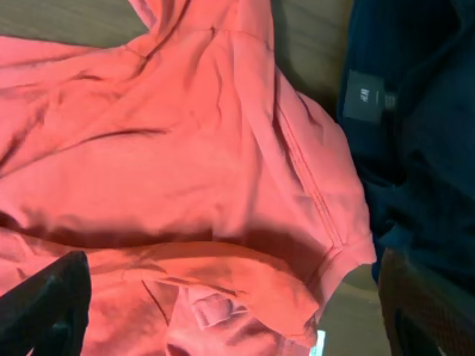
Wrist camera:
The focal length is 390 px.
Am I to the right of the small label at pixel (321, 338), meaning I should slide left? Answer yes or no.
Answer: No.
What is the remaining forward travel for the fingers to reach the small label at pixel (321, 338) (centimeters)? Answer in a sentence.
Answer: Depth-wise, along the approach, the small label at pixel (321, 338) lies in front of the fingers by 14.1 cm.
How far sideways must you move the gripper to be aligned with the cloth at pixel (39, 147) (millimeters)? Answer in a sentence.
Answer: The arm's lateral step to align the jaws with the cloth at pixel (39, 147) is 163 mm left.
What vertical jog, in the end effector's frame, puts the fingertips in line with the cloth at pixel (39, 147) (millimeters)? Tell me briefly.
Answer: Move 70 mm down.
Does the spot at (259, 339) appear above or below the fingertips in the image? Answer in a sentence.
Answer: The spot at (259, 339) appears below the fingertips in the image.
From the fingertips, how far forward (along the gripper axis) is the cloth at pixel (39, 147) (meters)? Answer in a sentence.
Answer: Along the gripper's pointing direction, the cloth at pixel (39, 147) lies ahead of the fingertips by 0.220 m.
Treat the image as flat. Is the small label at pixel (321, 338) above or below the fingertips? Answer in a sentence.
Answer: In the image, the small label at pixel (321, 338) is below the fingertips.
